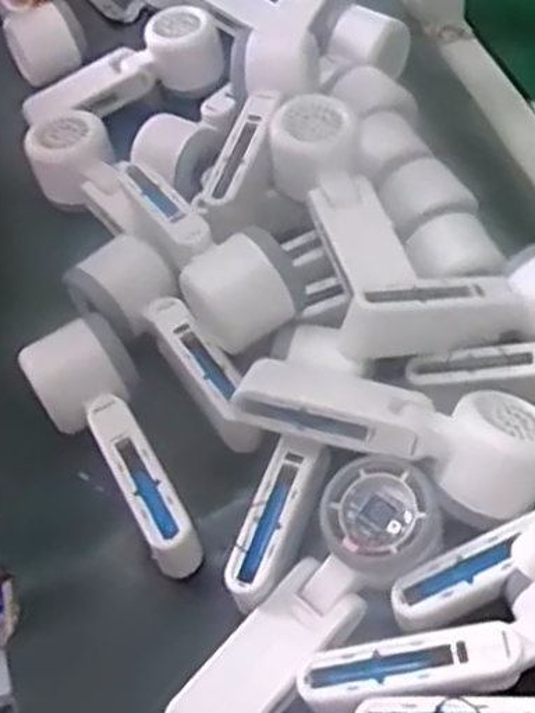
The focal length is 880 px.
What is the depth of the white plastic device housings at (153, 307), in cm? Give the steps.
Edge pixels: (70, 268), (261, 442)
Physical size ≈ 16.0 cm
Size in the image = √((261 − 70)² + (442 − 268)²) = 258 px
Distance from the camera = focal length × physical size ÷ size in the image = 880 × 16.0 ÷ 258 = 54.6 cm
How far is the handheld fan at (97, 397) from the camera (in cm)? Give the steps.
Edge pixels: (56, 329), (193, 573)
Physical size ≈ 15.8 cm
Size in the image = √((193 − 56)² + (573 − 329)²) = 280 px
Distance from the camera = focal length × physical size ÷ size in the image = 880 × 15.8 ÷ 280 = 49.7 cm
